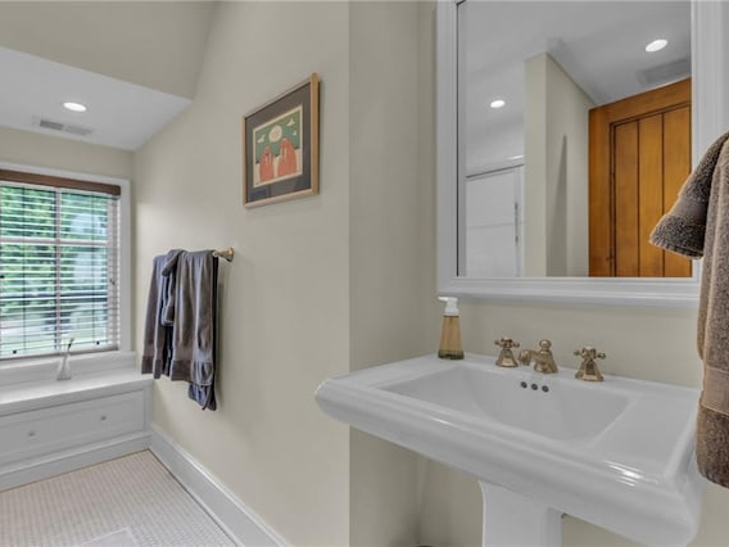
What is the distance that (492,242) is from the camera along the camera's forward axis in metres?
1.39

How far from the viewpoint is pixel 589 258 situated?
1.16 m

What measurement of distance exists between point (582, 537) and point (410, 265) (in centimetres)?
96

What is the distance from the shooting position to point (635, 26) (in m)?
1.08

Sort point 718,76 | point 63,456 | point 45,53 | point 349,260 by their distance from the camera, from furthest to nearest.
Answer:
point 63,456, point 45,53, point 349,260, point 718,76

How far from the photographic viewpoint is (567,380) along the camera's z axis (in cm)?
107

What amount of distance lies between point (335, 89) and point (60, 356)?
2747 millimetres

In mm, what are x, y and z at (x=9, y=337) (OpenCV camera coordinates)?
(-2307, 412, 2651)

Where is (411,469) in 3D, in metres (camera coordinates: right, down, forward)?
(0.17, 0.73, 1.54)

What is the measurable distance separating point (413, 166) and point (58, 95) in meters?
1.99

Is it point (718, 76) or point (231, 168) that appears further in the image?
point (231, 168)

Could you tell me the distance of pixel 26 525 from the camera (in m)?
1.94

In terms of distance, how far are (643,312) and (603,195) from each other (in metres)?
0.33

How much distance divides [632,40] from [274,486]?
6.19 feet

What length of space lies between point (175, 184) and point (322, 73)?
1448mm

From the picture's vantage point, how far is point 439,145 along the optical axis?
146 centimetres

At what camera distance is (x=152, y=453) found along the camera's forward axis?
8.78ft

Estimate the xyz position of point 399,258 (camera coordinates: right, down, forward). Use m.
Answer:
(0.13, -0.05, 1.49)

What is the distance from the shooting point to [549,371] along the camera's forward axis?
112 centimetres

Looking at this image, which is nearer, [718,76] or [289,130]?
[718,76]

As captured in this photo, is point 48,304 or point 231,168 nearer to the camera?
point 231,168

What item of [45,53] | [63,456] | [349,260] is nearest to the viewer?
[349,260]

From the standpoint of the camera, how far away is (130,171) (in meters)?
3.12
